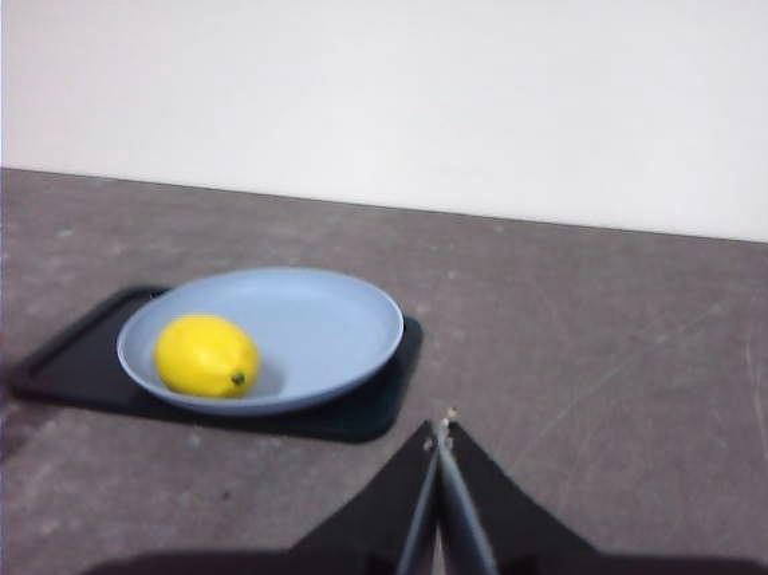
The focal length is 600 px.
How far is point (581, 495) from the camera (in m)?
0.357
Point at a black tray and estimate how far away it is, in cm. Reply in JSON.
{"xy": [75, 371], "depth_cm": 42.7}
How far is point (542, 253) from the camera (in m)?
0.677
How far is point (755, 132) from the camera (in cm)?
69.6
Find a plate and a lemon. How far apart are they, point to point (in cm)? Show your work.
Plate: pixel (323, 327), depth ≈ 48.6 cm
Lemon: pixel (207, 358), depth ≈ 37.0 cm
Difference across the image ≈ 5.1 cm
Depth difference = 48.6 − 37.0 = 11.6 cm
Straight-line distance = √(difference across the image² + depth difference²) = √(5.1² + 11.6²) = 12.7 cm
